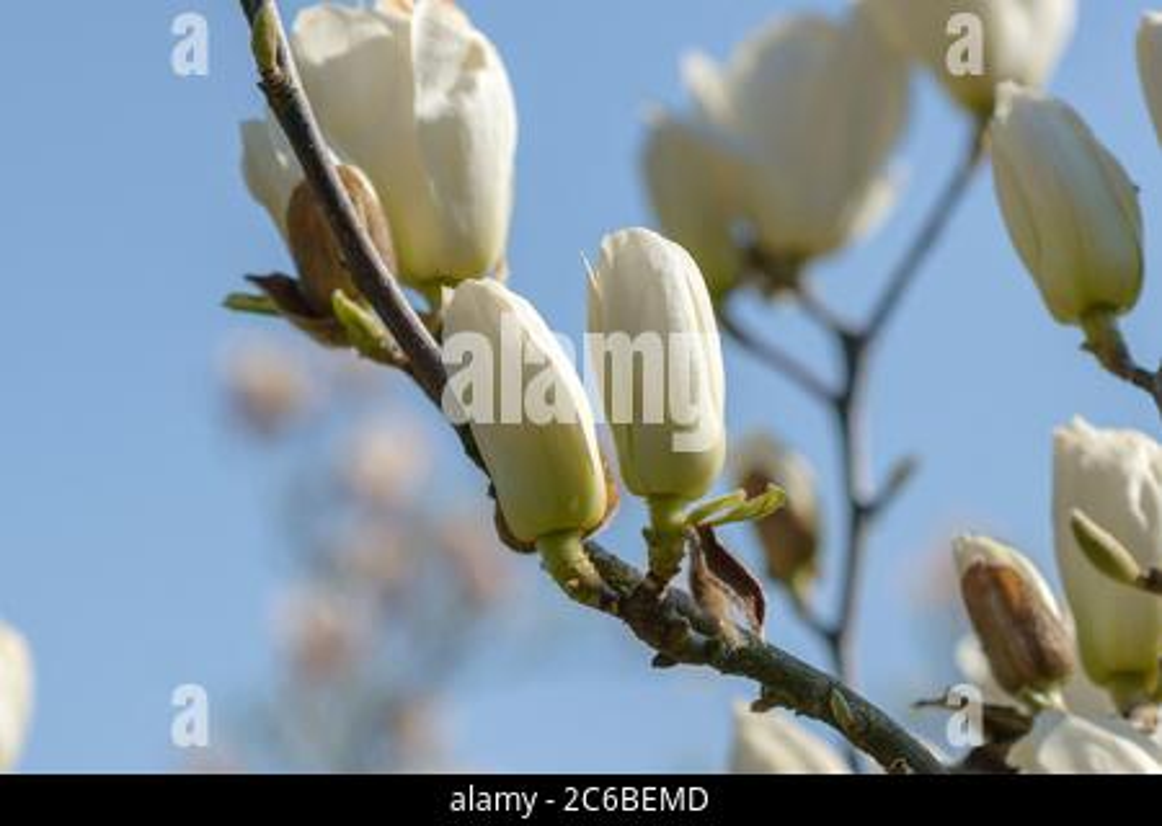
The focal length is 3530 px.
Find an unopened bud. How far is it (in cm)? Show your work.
Location: (1013, 615)
Edge pixels: (972, 538), (1049, 690)
Size in the image = √((1049 - 972)² + (690 - 538)²) = 170 px
Physical size ≈ 4.1 cm
Distance from the camera = focal length × physical size / size in the image = 3530 × 4.1 / 170 = 85.1 cm
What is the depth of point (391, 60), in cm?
84.9
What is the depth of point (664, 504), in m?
0.76
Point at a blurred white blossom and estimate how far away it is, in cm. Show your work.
Location: (1067, 207)
Edge pixels: (1016, 86), (1111, 313)
Size in the image = √((1111 - 1016)² + (313 - 86)²) = 246 px
Physical size ≈ 6.0 cm
Distance from the camera = focal length × physical size / size in the image = 3530 × 6.0 / 246 = 86.1 cm
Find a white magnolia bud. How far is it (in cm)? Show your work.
Location: (657, 365)
Edge pixels: (636, 231), (680, 499)
Size in the image = √((680 - 636)² + (499 - 231)²) = 272 px
Physical size ≈ 5.8 cm
Distance from the camera = focal length × physical size / size in the image = 3530 × 5.8 / 272 = 75.3 cm
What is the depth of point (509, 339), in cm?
74.1
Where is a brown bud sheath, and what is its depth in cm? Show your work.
Location: (324, 241)
Edge pixels: (311, 305), (355, 169)
Size in the image = √((355 - 311)² + (305 - 169)²) = 143 px
Physical size ≈ 3.3 cm
Distance from the camera = focal length × physical size / size in the image = 3530 × 3.3 / 143 = 81.5 cm
